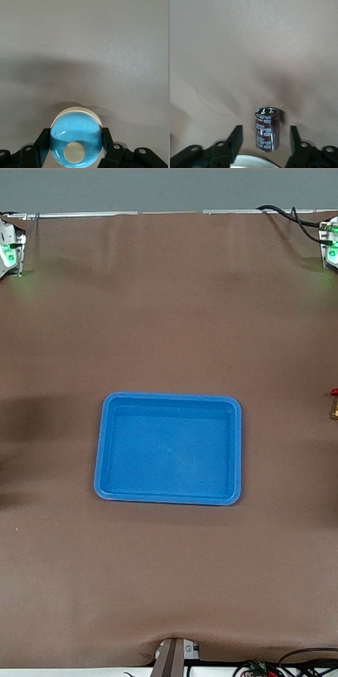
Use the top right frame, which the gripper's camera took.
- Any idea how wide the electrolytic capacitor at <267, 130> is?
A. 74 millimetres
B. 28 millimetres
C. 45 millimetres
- B
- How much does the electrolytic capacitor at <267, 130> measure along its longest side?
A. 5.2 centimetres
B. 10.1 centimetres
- A
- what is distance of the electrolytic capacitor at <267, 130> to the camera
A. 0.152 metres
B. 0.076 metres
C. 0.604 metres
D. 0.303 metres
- A
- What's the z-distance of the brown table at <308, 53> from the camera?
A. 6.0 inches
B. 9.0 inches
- A
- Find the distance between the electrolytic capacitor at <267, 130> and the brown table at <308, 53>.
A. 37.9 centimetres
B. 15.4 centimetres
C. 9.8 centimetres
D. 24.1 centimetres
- C
